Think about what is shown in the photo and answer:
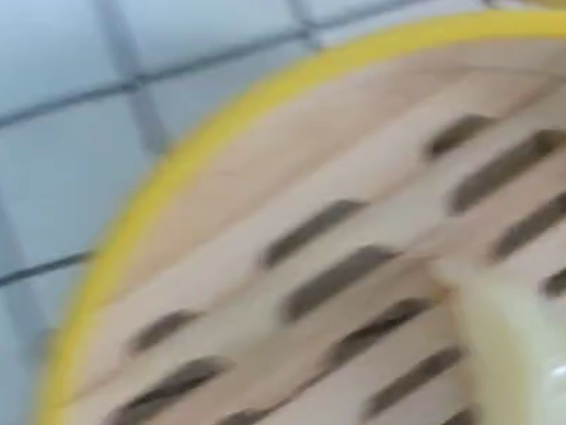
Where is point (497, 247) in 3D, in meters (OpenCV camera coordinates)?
(0.047, 0.008, 0.302)

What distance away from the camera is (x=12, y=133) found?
317 mm

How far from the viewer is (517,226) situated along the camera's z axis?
309 millimetres

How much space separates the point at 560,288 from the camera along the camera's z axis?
1.008 feet

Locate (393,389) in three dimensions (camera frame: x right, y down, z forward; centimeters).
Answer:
(2.4, 3.9, 29.2)

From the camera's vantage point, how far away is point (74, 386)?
275 mm

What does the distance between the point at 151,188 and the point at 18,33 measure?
0.078 metres

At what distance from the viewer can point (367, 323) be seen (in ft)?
0.953

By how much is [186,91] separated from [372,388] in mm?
88

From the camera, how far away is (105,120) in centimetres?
32.1

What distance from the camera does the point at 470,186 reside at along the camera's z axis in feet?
1.006

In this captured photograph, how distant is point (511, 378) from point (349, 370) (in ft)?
0.119

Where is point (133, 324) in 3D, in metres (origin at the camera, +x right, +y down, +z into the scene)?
(-0.032, 0.024, 0.278)

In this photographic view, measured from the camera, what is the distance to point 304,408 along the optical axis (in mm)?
287

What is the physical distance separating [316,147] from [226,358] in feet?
0.165

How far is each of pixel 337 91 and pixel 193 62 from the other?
0.166 ft

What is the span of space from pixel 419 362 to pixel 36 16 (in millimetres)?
125

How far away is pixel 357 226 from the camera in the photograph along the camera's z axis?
29.1 cm
